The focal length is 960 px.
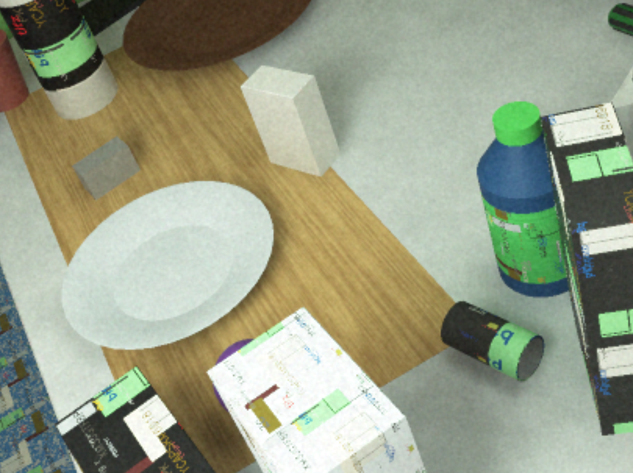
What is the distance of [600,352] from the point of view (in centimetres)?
55.9

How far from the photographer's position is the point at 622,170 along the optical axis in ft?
1.683

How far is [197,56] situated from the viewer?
3.451 ft

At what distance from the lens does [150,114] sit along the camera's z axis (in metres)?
1.011

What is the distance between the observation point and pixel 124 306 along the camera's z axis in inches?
31.78

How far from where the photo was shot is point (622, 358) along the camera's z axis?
0.562 m

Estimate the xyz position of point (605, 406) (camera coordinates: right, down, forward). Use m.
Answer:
(0.172, 0.101, 0.595)

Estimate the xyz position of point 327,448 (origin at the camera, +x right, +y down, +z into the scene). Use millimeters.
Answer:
(5, 100, 465)

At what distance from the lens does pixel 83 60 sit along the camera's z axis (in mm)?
1007

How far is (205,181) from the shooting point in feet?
2.859

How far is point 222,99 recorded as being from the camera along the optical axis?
3.263ft
